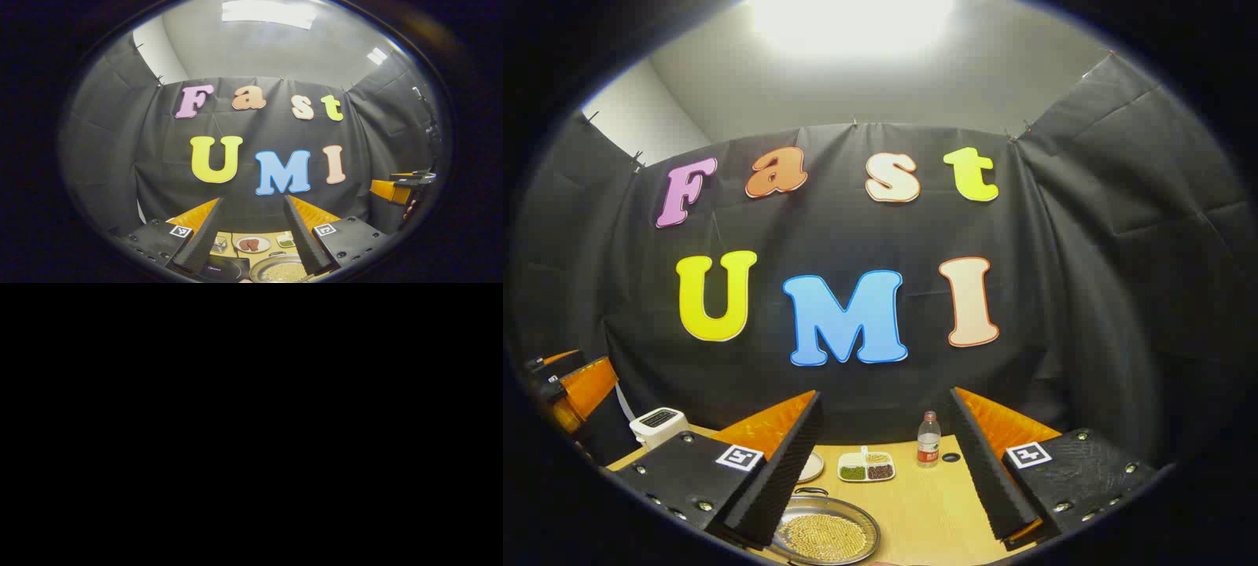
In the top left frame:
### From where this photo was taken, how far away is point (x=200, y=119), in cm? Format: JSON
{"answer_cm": 82.8}

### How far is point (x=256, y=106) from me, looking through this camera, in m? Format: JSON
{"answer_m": 0.916}

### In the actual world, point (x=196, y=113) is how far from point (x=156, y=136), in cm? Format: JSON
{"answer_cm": 36.9}

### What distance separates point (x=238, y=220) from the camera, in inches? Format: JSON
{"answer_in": 25.4}

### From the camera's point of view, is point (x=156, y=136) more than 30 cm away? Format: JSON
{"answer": true}

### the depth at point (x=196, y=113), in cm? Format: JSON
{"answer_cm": 84.8}

